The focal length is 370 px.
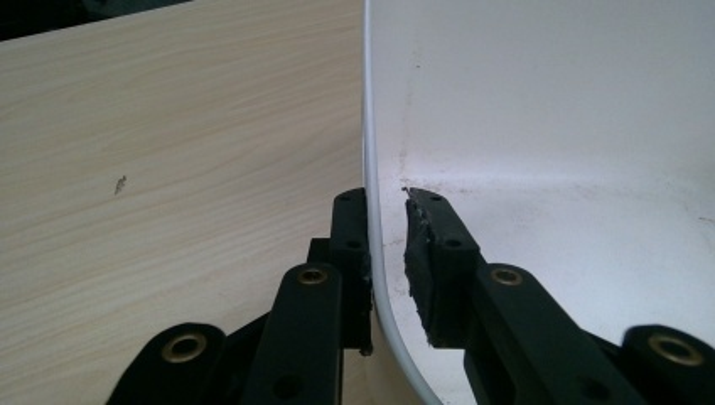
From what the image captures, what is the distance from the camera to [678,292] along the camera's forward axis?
0.205 meters

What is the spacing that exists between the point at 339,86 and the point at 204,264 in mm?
183

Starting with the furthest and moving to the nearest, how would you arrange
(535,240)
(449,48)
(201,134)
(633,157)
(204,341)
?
(201,134) → (633,157) → (535,240) → (449,48) → (204,341)

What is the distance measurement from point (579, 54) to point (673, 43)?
0.173ft

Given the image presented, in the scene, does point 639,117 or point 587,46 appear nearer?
point 587,46

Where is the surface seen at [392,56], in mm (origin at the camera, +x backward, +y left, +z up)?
(-188, -18, 75)

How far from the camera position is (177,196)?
250 mm

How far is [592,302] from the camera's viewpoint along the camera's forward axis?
0.198 meters

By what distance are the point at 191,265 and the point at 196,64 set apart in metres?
0.198

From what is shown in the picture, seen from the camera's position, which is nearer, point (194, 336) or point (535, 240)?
point (194, 336)

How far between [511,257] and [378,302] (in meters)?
0.159

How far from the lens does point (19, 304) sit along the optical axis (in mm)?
208

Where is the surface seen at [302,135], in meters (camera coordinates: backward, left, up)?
(-0.283, 0.042, 0.052)

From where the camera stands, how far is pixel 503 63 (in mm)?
197

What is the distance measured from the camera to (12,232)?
234 mm

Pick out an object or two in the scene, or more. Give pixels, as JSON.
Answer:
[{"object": "thin white wall", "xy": [371, 127]}]

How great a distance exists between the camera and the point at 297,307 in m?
0.065

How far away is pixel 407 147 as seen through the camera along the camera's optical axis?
218 mm
